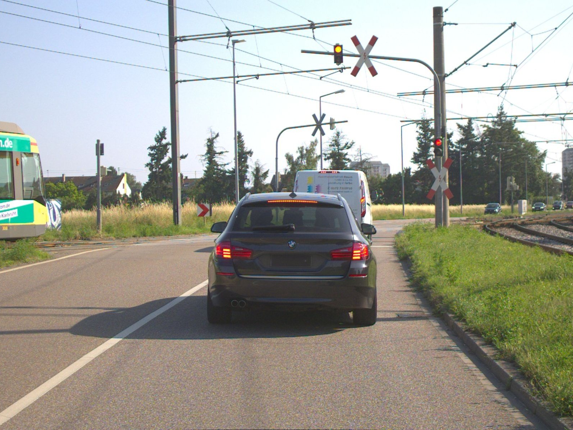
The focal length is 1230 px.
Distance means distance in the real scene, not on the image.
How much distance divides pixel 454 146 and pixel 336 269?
2488 centimetres

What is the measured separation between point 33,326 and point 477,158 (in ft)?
82.8

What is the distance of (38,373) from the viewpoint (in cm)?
1003

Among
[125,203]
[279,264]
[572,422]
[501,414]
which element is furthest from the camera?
[125,203]

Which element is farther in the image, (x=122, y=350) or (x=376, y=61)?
(x=376, y=61)

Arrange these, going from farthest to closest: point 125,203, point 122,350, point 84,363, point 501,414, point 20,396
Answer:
point 125,203 → point 122,350 → point 84,363 → point 20,396 → point 501,414

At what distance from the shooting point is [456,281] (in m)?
17.3

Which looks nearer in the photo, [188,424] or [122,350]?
[188,424]

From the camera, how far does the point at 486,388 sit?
31.0 ft

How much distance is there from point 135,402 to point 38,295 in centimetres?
853

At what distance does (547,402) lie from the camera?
27.0ft

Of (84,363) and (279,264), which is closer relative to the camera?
(84,363)

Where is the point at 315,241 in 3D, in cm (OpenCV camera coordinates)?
(29, 27, 1258)

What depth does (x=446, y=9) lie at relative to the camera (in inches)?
1595

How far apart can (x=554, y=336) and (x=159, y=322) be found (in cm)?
523

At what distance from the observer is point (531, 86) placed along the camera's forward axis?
220ft

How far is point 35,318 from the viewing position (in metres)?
14.2

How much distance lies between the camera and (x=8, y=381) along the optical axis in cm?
975

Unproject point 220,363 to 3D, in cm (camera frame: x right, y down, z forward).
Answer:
(-58, 129, 1070)

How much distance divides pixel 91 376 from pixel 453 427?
130 inches

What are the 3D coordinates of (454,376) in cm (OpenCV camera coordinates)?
(137, 131, 1001)

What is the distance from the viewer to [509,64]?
4039 centimetres

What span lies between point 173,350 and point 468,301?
167 inches
